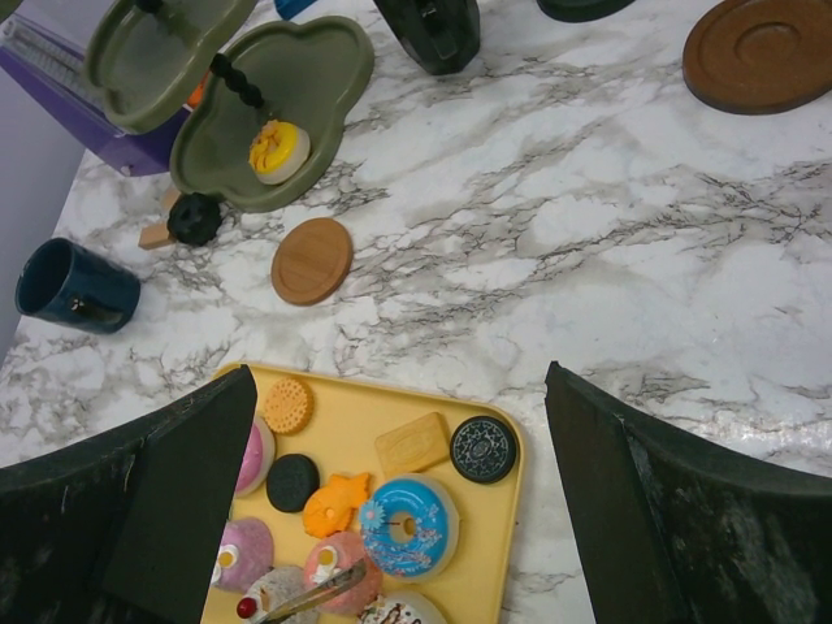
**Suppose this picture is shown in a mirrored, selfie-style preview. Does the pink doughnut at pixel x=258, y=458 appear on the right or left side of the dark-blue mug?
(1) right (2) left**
(2)

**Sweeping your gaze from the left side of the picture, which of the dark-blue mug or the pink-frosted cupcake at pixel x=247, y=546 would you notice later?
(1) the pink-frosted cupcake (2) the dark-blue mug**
(1)

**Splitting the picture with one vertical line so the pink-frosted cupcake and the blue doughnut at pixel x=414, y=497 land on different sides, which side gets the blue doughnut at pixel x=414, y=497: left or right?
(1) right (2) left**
(1)

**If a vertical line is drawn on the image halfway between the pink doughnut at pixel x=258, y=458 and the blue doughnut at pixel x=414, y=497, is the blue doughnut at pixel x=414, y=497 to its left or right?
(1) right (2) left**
(1)

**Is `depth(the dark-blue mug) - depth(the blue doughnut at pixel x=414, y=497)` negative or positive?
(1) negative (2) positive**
(2)

